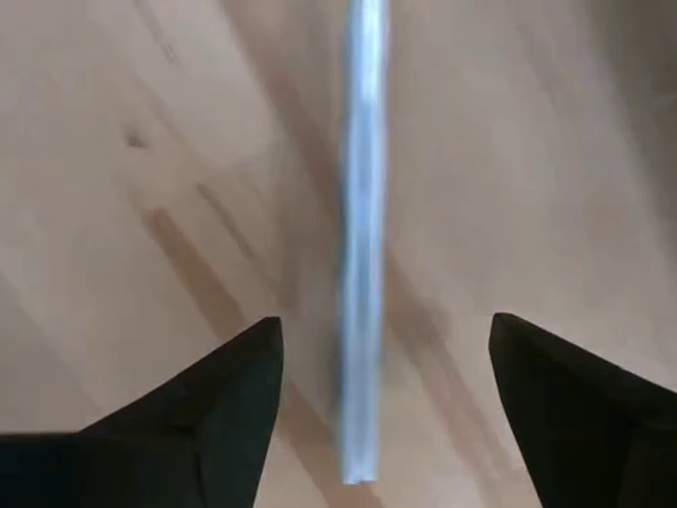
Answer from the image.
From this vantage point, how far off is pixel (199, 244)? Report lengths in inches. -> 4.7 in
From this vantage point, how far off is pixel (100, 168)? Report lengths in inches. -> 4.5 in
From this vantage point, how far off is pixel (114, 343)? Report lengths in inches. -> 5.0 in
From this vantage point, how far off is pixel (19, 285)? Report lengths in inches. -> 4.9 in
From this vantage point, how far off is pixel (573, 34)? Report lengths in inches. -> 3.9 in
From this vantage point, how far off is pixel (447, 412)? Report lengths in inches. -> 5.0 in
